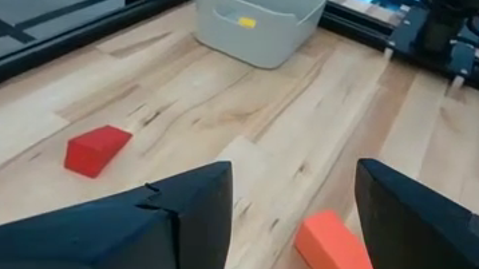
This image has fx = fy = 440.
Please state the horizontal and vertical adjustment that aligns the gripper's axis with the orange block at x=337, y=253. 4.9 centimeters to the right and 15.2 centimeters down should do it.
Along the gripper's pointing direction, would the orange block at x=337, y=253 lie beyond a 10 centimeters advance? Yes.
